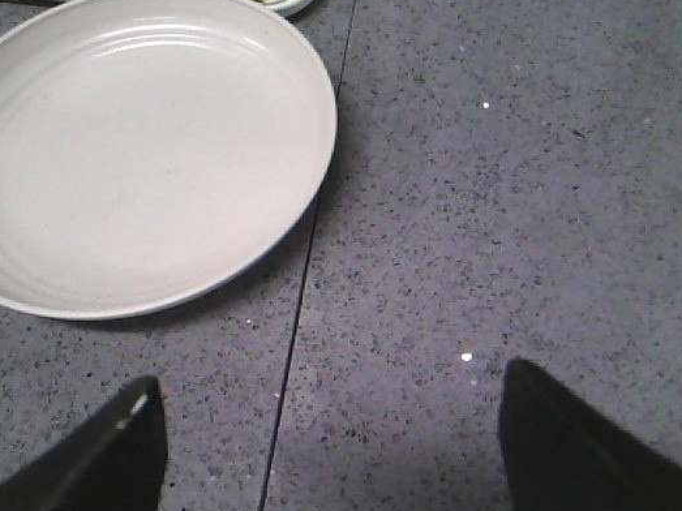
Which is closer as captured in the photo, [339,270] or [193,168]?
[339,270]

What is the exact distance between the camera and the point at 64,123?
33.9 cm

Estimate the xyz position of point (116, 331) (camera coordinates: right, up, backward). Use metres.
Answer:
(-0.097, -0.033, -0.278)

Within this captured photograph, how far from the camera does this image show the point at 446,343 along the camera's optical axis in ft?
0.866

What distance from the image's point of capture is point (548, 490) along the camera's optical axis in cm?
9.8

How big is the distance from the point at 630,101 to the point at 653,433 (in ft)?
0.553

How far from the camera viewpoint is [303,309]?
0.277 metres

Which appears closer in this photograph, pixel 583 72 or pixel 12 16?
pixel 583 72

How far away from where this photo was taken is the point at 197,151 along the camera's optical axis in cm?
32.3

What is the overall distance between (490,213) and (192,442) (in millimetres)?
163

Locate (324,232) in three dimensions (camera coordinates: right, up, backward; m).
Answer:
(-0.008, 0.011, -0.296)

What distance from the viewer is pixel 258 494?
0.786 ft

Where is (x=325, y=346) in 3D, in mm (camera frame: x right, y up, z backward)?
(-7, -38, -267)

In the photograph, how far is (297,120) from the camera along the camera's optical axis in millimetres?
321

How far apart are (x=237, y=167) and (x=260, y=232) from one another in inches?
1.79

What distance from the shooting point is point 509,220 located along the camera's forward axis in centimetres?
29.2

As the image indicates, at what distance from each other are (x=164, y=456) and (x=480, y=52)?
0.975 feet

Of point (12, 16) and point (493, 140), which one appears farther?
point (12, 16)

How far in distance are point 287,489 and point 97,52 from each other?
266 millimetres

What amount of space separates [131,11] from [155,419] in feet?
1.067

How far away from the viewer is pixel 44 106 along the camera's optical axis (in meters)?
0.346

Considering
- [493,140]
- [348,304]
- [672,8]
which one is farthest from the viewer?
[672,8]

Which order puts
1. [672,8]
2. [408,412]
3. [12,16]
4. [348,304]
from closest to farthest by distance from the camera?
[408,412] → [348,304] → [672,8] → [12,16]
